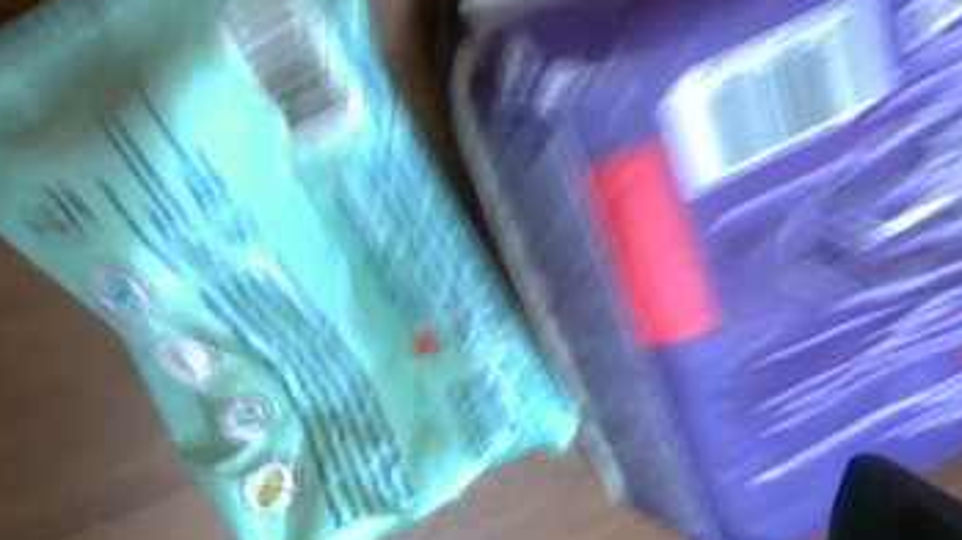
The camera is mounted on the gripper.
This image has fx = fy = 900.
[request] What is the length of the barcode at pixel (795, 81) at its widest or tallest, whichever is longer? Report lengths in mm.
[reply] Approximately 36 millimetres
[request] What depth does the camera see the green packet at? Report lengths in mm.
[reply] Approximately 146 millimetres
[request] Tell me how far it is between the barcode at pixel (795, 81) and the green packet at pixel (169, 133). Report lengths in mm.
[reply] Approximately 97 millimetres
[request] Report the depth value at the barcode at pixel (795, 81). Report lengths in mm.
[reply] Approximately 134 millimetres
